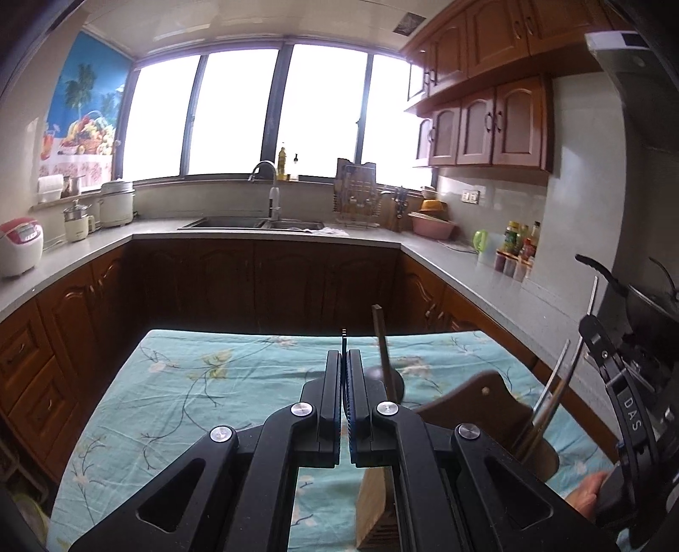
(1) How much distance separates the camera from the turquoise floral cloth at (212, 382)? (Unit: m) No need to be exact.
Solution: 0.33 metres.
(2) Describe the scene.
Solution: This is a kitchen with a long counter running beneath bright windows, with a sink and tap in the middle. A table with a floral cloth stands in front, and a black gripper reaches over it. Wooden cabinets line the walls, and a wok sits on the right.
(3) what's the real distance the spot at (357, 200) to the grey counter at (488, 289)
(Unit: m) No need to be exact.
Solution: Somewhere around 1.02 metres.
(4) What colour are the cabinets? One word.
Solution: Brown
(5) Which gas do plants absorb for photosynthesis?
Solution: Carbon dioxide
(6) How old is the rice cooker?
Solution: I can't tell its age from the photo.
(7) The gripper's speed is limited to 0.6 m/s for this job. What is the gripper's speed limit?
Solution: 0.6 m/s
